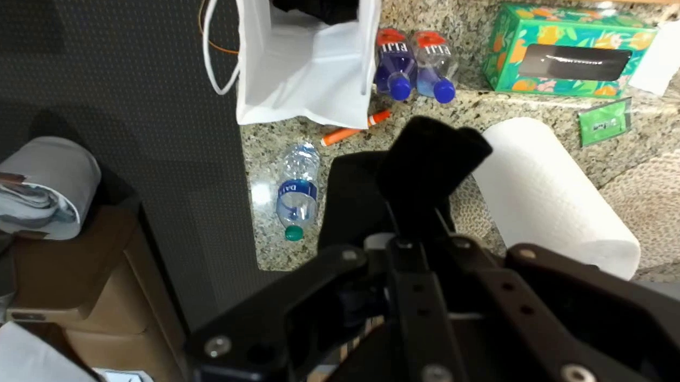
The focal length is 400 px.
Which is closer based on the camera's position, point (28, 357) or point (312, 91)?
point (312, 91)

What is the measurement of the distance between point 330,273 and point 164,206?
2170 millimetres

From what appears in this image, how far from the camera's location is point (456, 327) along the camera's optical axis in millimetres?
94

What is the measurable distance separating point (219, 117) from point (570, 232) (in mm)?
1535

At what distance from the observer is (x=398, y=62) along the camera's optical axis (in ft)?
1.983

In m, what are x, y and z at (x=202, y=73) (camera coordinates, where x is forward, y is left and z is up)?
(1.612, 0.557, 0.480)

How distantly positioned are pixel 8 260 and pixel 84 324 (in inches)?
20.49

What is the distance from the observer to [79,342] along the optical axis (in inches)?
82.69

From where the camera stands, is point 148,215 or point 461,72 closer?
point 461,72

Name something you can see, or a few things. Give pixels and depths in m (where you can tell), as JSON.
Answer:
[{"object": "dark sock", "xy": [315, 6]}, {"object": "bag", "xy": [302, 76], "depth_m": 0.523}, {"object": "clear bottle", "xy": [298, 191]}]

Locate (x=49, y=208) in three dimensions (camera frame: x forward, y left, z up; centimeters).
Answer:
(168.5, 123.0, -7.4)

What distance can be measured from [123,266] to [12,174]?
584 mm

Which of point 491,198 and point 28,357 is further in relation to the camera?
point 28,357

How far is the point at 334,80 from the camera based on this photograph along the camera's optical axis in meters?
0.506

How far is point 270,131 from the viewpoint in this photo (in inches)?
27.29

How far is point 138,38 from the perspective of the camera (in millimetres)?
1516

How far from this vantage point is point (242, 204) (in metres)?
2.079

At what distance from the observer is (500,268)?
0.109m
